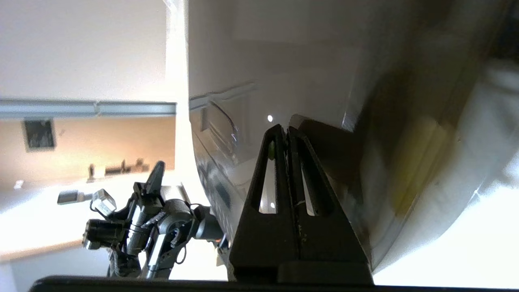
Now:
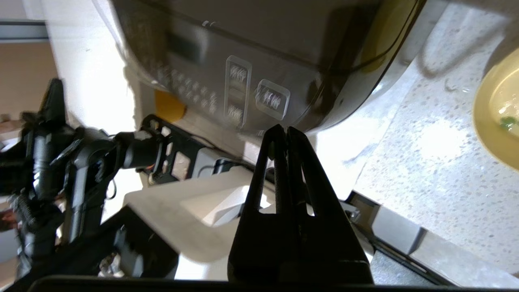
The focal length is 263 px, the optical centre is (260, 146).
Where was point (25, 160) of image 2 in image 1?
[125, 222]
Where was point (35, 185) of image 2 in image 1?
[127, 242]
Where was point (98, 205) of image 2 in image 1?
[168, 268]
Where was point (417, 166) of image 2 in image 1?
out of view
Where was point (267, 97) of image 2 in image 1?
hidden
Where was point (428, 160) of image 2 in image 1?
out of view
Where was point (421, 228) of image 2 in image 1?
out of view
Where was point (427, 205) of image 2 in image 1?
out of view
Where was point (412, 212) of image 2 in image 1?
out of view
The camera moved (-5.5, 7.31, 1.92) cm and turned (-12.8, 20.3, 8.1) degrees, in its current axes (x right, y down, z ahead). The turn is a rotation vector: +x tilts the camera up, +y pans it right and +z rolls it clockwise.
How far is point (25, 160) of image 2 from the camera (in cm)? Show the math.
In image 1: (125, 222)
Lens distortion: small
Without the rotation = (125, 222) rotated by (12.8, -20.3, -8.1) degrees = (0, 203)
Parallax in y = 203 - 160 = 43 px
Pixels from centre = 203 - 146 = 57 px
Depth = (focal length · move down - pixels from centre · move ahead) / parallax = (263 · 7.31 - 57 · 1.92) / 43 = (1922.53 - 109.44) / 43 = 1813.09 / 43 = 42.2 cm
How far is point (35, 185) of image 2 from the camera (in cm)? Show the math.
In image 1: (127, 242)
Lens distortion: small
Without the rotation = (127, 242) rotated by (12.8, -20.3, -8.1) degrees = (11, 225)
Parallax in y = 225 - 185 = 40 px
Pixels from centre = 225 - 146 = 79 px
Depth = (focal length · move down - pixels from centre · move ahead) / parallax = (263 · 7.31 - 79 · 1.92) / 40 = (1922.53 - 151.68) / 40 = 1770.85 / 40 = 44.3 cm
